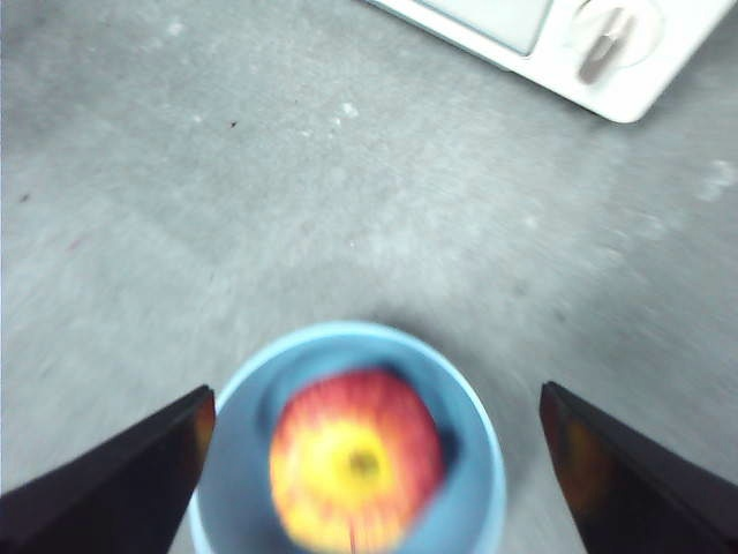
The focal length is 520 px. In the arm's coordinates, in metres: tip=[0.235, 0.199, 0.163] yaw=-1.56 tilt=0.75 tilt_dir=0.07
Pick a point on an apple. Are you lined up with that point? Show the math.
Apple: at (354, 466)
Spot straight below the gripper: (389, 430)
Gap right in the picture ≈ -0.014 m
Gap up in the picture ≈ -0.013 m
Picture right, in the arm's axes = (cos(yaw), sin(yaw)) = (cos(-1.56), sin(-1.56)) = (0.011, -1.000)
Picture up, in the arm's axes = (-sin(yaw), cos(yaw)) = (1.000, 0.011)
Move = gap right · picture right + gap up · picture up = -0.014 · (0.011, -1.000) + (-0.013) · (1.000, 0.011) = (-0.013, 0.014) m
New position = tip + move = (0.235, 0.199) + (-0.013, 0.014) = (0.222, 0.213) m
Distance to move = √((-0.013)² + 0.014²) = 0.019 m
Lined up (within 0.02 m)? 0.019 < 0.02, so yes
